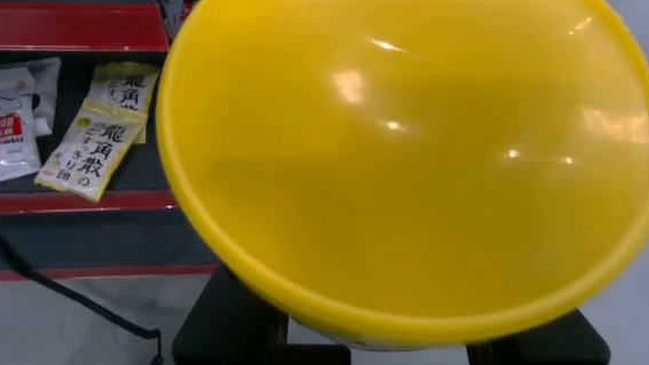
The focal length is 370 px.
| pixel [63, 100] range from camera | 781 millimeters |
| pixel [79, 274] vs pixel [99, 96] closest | pixel [99, 96] |
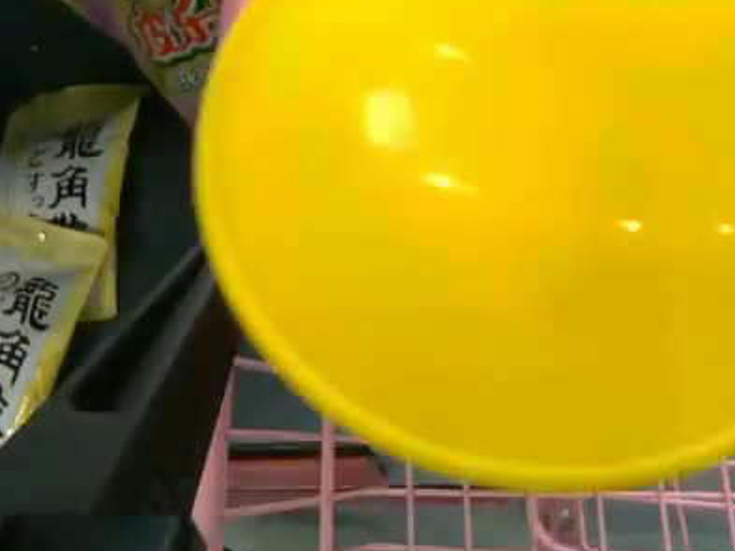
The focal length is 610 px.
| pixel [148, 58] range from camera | 353 millimeters |
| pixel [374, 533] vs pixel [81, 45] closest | pixel [81, 45] |
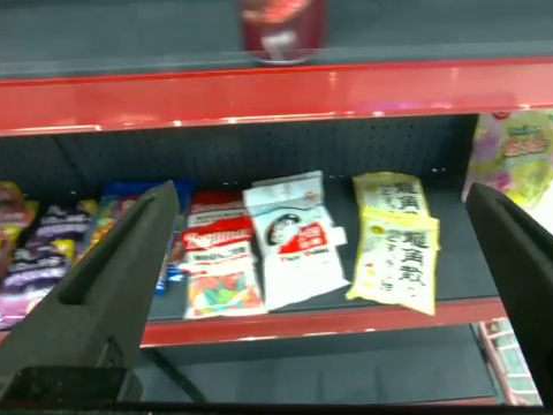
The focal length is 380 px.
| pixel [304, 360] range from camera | 933 millimeters |
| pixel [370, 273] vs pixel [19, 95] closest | pixel [19, 95] |
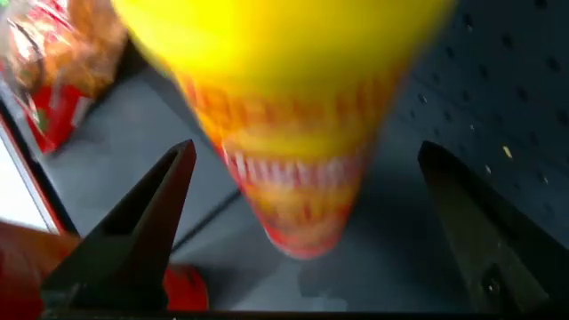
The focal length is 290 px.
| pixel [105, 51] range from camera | 276 millimeters |
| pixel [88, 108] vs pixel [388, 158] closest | pixel [388, 158] |
